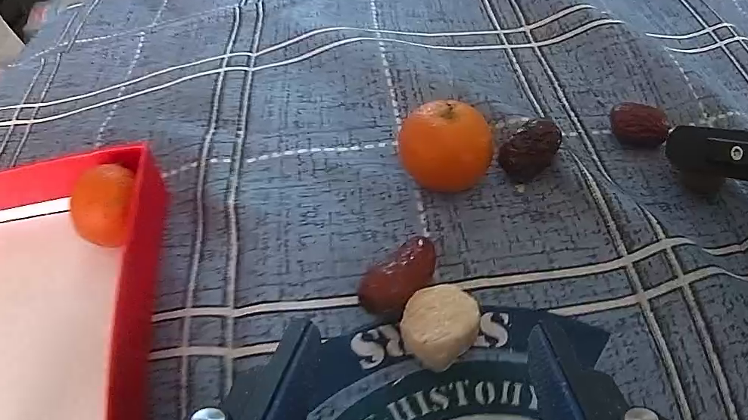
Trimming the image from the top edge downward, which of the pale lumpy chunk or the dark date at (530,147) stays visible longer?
the pale lumpy chunk
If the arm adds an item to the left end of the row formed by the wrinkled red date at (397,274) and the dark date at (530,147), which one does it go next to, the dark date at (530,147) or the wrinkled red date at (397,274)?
the wrinkled red date
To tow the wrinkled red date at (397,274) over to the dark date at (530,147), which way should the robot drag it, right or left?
right
